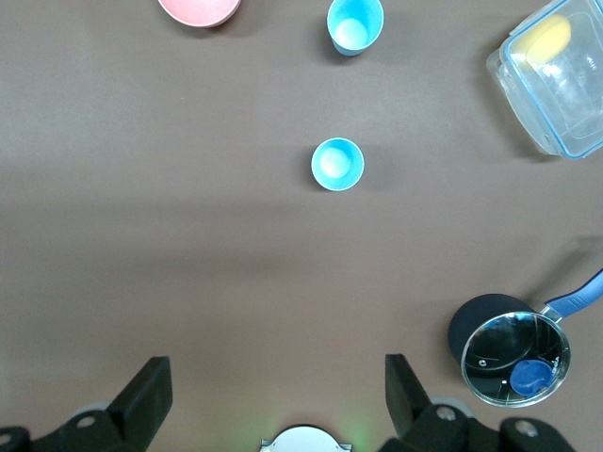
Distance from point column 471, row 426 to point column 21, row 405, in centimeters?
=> 96.6 centimeters
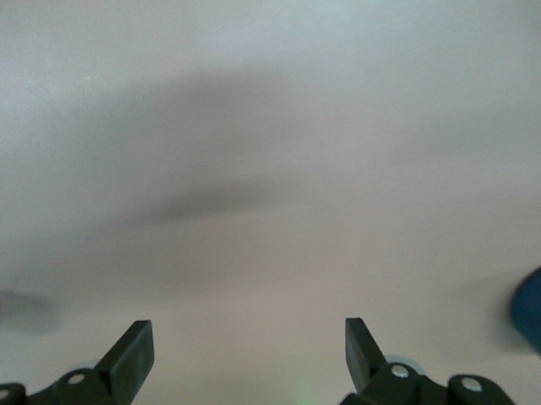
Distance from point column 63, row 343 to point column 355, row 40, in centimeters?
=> 59.5 centimeters
